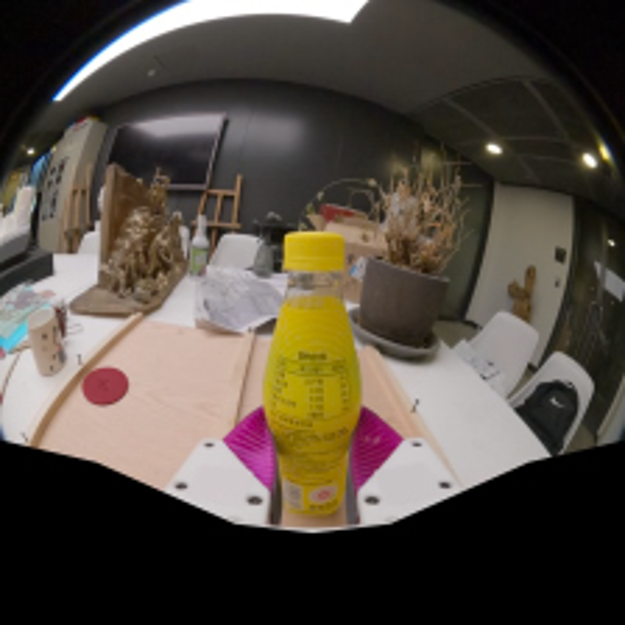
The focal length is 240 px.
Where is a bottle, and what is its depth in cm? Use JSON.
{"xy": [311, 386], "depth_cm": 10.7}
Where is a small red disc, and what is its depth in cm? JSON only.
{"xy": [115, 386], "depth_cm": 26.1}
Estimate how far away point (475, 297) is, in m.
3.520
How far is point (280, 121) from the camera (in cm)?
199.0
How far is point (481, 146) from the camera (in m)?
2.056
